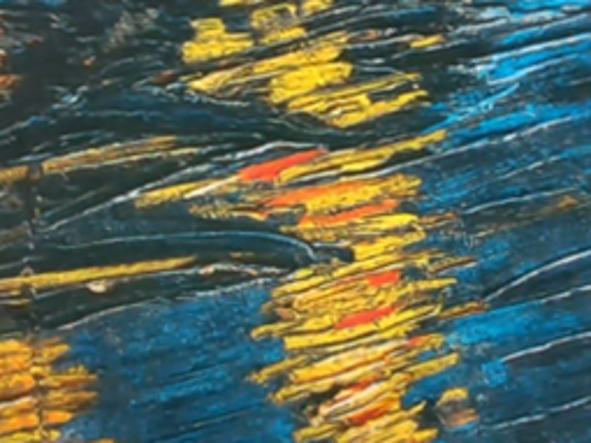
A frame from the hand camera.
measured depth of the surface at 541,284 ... 0.307 m
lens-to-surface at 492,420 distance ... 0.313 m
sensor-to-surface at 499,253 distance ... 0.307 m
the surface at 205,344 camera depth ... 0.315 m
